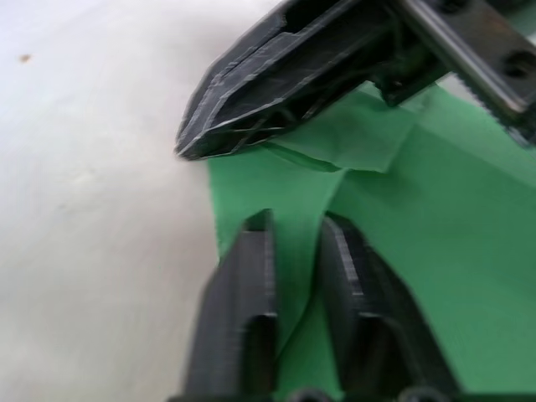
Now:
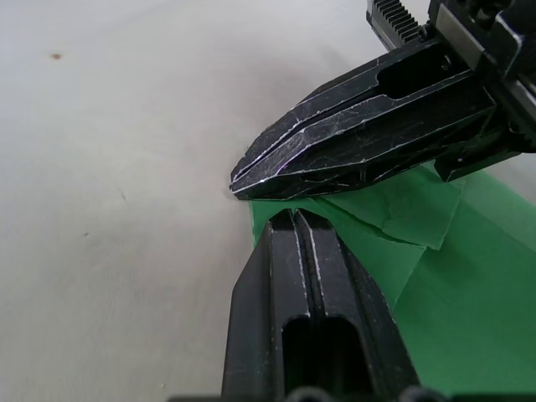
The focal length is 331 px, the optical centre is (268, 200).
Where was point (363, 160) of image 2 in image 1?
moved
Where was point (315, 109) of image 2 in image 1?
moved
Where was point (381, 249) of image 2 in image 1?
[336, 182]
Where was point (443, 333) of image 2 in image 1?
[396, 248]
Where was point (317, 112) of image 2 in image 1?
moved
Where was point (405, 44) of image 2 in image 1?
out of view
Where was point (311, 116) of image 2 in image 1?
moved
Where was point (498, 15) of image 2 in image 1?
out of view
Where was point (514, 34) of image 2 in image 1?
out of view
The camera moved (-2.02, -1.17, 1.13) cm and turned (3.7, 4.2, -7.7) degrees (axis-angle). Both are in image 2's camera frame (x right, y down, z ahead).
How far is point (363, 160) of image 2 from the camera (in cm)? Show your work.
In image 1: it moved, so can't triangulate
Depth by eye: about 8.8 cm
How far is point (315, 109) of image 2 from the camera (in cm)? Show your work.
In image 1: it moved, so can't triangulate
Depth by eye: about 9.8 cm
